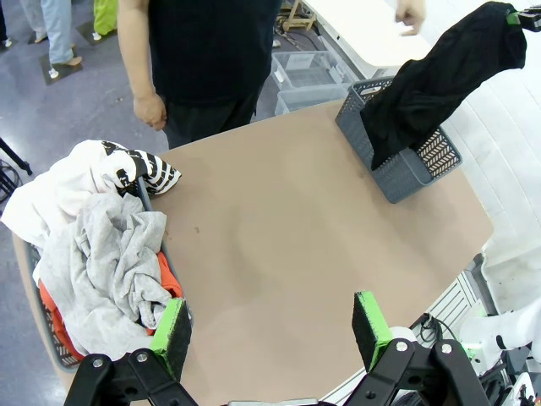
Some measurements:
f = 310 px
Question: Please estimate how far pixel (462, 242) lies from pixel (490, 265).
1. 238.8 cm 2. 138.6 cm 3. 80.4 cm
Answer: 2. 138.6 cm

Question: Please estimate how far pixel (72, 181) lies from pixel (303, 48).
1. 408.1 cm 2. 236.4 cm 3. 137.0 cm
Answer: 2. 236.4 cm

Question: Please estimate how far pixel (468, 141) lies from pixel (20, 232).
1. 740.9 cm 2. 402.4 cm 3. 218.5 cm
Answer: 3. 218.5 cm

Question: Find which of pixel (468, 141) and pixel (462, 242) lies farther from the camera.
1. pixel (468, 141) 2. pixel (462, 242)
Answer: 1. pixel (468, 141)

